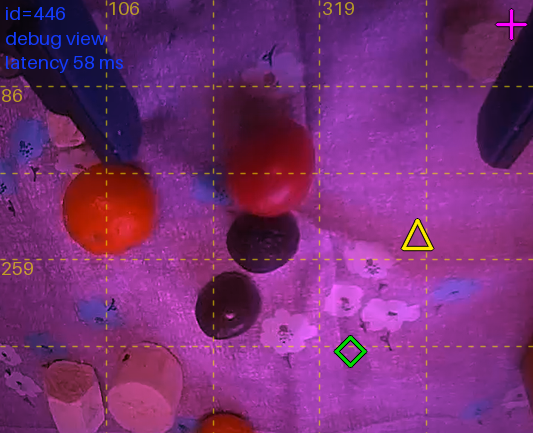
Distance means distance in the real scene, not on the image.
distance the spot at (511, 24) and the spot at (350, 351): about 154 mm
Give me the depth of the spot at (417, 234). about 174 mm
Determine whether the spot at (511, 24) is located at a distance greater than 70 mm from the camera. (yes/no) yes
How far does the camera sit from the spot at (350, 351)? about 202 mm
